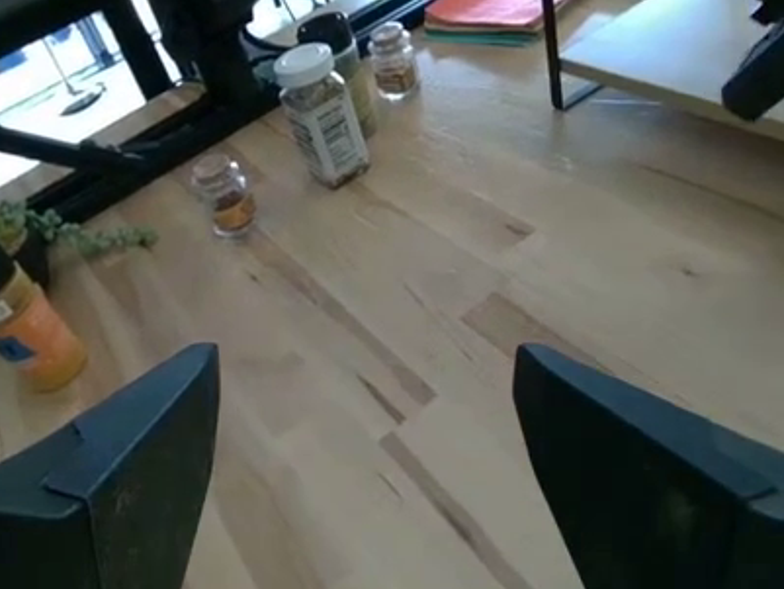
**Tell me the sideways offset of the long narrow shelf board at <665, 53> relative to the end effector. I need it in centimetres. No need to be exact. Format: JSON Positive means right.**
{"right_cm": 24}

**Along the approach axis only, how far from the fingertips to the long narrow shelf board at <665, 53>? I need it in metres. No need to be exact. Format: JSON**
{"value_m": 0.37}

